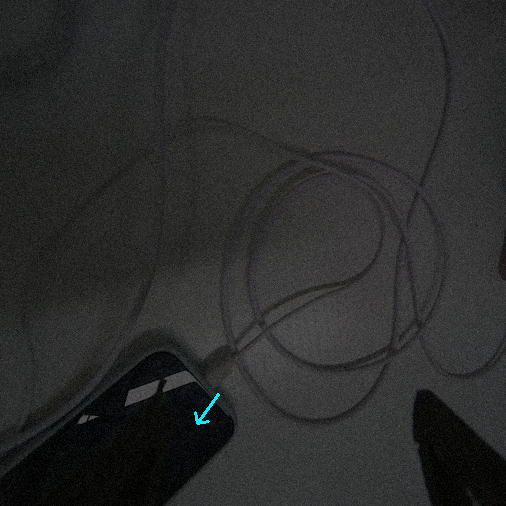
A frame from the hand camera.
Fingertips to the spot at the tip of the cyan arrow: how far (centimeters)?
Roughly 9.2 cm.
